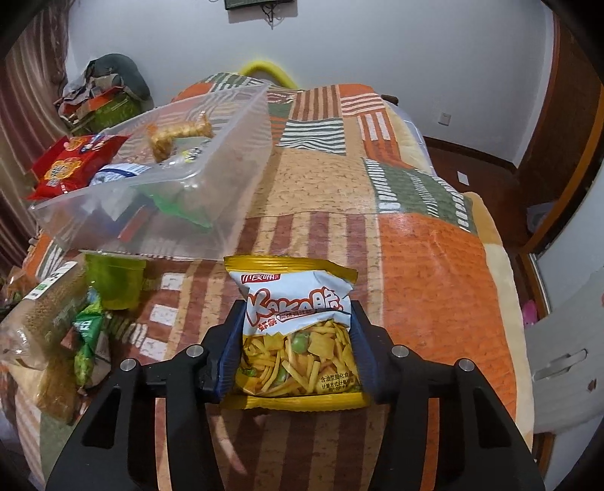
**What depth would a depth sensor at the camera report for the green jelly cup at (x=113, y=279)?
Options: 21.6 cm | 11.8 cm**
11.8 cm

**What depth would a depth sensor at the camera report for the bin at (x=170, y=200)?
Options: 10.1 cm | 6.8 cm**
10.1 cm

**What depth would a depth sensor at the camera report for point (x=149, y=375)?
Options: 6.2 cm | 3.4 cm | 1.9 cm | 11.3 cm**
6.2 cm

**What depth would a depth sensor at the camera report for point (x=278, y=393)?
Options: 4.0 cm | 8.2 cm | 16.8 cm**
8.2 cm

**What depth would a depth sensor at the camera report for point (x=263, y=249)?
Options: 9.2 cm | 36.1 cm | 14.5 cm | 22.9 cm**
14.5 cm

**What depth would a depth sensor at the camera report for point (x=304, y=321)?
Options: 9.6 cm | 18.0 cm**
9.6 cm

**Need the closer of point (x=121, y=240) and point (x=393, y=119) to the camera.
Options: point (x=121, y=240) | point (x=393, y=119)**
point (x=121, y=240)

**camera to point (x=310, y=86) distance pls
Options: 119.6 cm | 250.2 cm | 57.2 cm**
119.6 cm

